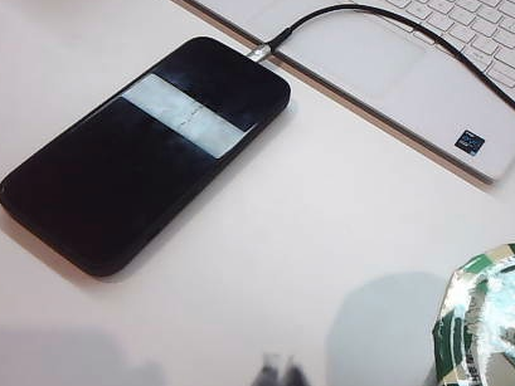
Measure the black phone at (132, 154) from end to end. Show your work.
Real size ≈ 16.3 cm
Endpoints: (44, 241), (236, 53)
Size in the image = sqrt((236 - 44)^2 + (241 - 53)^2) = 269 px
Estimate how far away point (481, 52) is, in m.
0.422
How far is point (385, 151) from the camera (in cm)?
35.9
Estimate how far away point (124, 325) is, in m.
0.271
